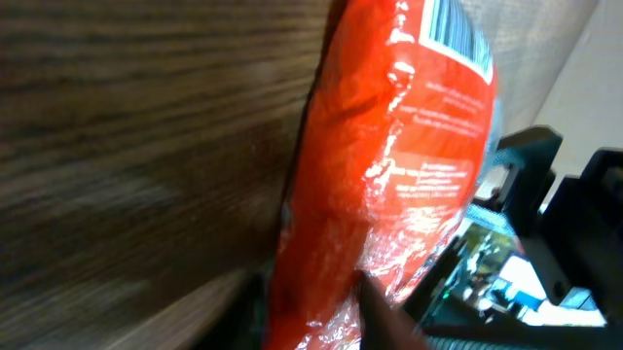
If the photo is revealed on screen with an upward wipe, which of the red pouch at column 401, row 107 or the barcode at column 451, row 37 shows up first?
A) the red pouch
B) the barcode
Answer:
A
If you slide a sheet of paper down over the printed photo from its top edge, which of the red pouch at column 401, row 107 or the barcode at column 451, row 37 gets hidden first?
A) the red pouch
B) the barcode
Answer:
B
